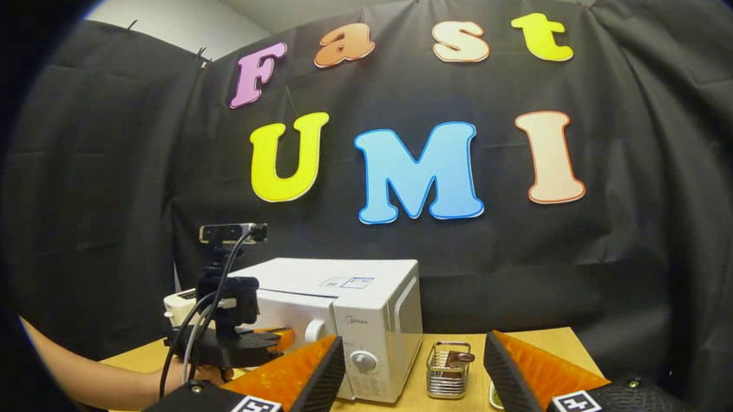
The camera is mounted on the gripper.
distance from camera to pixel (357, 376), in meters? 0.383
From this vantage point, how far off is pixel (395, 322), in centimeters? 42.9
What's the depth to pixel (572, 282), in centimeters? 57.3
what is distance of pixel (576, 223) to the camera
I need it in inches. 23.1
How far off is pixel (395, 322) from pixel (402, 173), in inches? 18.8
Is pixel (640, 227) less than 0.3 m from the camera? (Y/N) N
